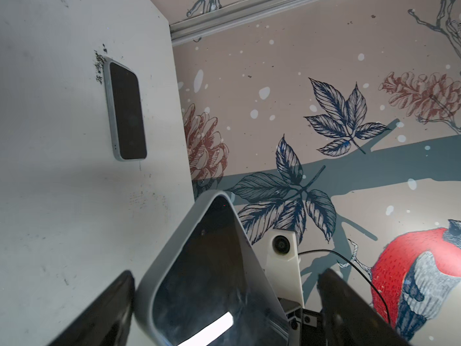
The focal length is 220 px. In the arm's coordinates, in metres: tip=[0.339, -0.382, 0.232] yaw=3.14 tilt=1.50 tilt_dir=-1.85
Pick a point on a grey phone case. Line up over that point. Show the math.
Grey phone case: at (171, 256)
Going straight down, the gripper lands: left of the picture
Error right in the picture: about -0.020 m, ignoring height (the point only appears right of the landing spot because of the viewpoint)
Error up in the picture: about 0.002 m
Picture right, in the arm's axes = (cos(yaw), sin(yaw)) = (cos(3.14), sin(3.14)) = (-1.000, 0.002)
Picture up, in the arm's axes = (-sin(yaw), cos(yaw)) = (-0.002, -1.000)
Move = error right * picture right + error up * picture up = -0.020 * (-1.000, 0.002) + 0.002 * (-0.002, -1.000) = (0.020, -0.002) m
Goal = tip + move = (0.339, -0.382) + (0.020, -0.002) = (0.359, -0.384) m
Length of the move = sqrt(0.020^2 + (-0.002)^2) = 0.02010 m
Lined up before moving (within 0.02 m)? 0.02010 >= 0.02, so no
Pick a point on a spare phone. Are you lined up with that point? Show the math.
Spare phone: at (128, 115)
Going straight down, the gripper lands: left of the picture
Error right in the picture: about 0.060 m
Error up in the picture: about 0.276 m
Picture right, in the arm's axes = (cos(yaw), sin(yaw)) = (cos(3.14), sin(3.14)) = (-1.000, 0.002)
Picture up, in the arm's axes = (-sin(yaw), cos(yaw)) = (-0.002, -1.000)
Move = error right * picture right + error up * picture up = 0.060 * (-1.000, 0.002) + 0.276 * (-0.002, -1.000) = (-0.061, -0.276) m
Goal = tip + move = (0.339, -0.382) + (-0.061, -0.276) = (0.278, -0.658) m
Length of the move = sqrt((-0.061)^2 + (-0.276)^2) = 0.283 m
Lined up (within 0.02 m)? 0.283 >= 0.02, so no
